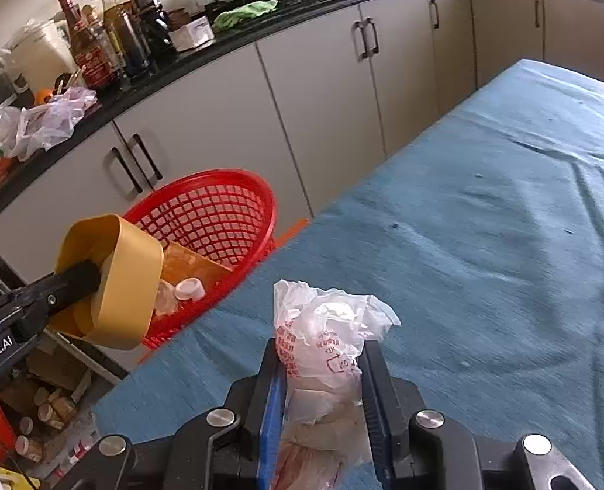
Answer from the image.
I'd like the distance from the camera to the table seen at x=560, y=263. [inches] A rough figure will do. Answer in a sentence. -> Relative to the camera, the table seen at x=560, y=263 sits at a depth of 8in.
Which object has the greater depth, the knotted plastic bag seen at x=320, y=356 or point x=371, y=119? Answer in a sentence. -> Between point x=371, y=119 and the knotted plastic bag seen at x=320, y=356, the one that lies farther from the camera is point x=371, y=119.
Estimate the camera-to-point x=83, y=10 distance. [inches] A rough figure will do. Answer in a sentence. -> The range from the camera to point x=83, y=10 is 27in.
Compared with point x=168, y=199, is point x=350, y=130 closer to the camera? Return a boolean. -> false
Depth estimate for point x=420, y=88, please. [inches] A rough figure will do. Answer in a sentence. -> Point x=420, y=88 lies at roughly 50in from the camera.
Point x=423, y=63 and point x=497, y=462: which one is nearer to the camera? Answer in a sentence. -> Of point x=423, y=63 and point x=497, y=462, the one in front from the camera's view is point x=497, y=462.
